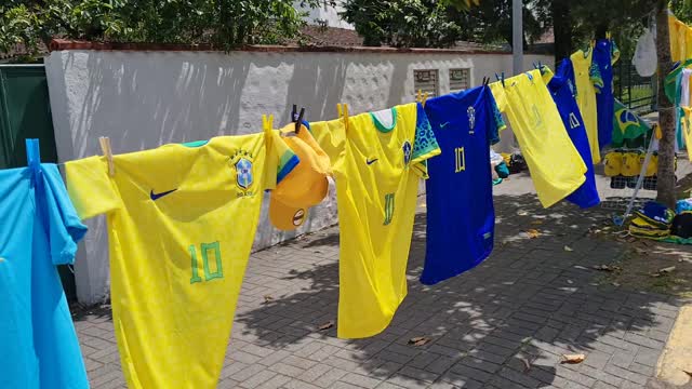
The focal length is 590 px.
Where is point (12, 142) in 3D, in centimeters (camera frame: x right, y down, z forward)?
(-289, -45, 515)

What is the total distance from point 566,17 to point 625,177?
6.37 meters

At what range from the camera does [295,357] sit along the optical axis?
4.59 metres

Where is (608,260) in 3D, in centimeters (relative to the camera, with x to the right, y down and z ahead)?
(288, 73, 653)

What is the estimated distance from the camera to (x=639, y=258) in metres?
6.55

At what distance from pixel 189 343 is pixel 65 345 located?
0.52m

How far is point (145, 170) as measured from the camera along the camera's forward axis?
2.32 metres

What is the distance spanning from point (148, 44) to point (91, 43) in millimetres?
660

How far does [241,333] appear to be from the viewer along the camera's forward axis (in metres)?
5.09

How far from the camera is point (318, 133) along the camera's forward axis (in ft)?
9.95

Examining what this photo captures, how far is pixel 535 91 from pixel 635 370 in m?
2.20

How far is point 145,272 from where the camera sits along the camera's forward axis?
92.1 inches

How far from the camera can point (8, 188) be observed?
2.02 meters

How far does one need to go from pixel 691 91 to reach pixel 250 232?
19.9 feet

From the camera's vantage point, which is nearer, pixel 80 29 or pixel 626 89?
pixel 80 29

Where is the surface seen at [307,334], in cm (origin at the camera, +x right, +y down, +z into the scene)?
(-32, 118, 502)

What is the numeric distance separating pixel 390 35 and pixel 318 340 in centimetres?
803

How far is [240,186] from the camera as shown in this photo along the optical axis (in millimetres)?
2633

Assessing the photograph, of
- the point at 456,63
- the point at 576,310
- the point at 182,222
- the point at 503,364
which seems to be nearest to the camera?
the point at 182,222

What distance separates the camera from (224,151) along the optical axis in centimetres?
260

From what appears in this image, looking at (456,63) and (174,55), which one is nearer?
(174,55)

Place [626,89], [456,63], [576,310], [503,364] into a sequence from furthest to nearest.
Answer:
[626,89] → [456,63] → [576,310] → [503,364]

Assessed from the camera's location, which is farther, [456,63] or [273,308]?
[456,63]
